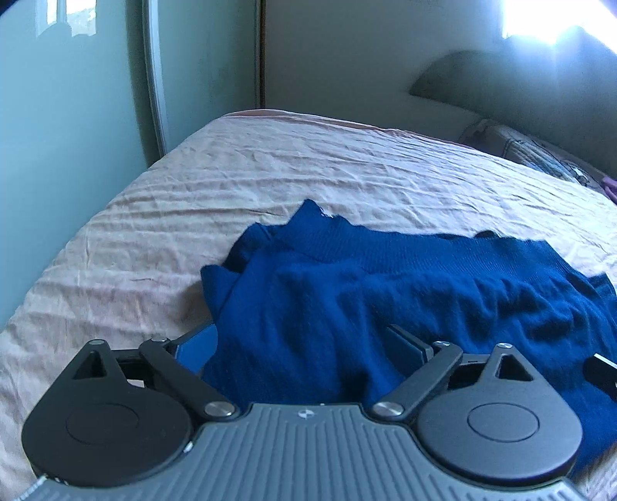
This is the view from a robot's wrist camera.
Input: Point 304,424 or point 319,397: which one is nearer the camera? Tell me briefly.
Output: It's point 304,424.
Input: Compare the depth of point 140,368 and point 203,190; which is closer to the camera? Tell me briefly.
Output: The closer one is point 140,368.
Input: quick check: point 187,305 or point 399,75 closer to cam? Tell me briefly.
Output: The nearer one is point 187,305.
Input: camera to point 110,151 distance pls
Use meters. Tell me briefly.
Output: Point 110,151 sits about 0.564m away.
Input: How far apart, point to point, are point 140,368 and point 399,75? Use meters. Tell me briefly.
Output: They're about 1.401m apart.
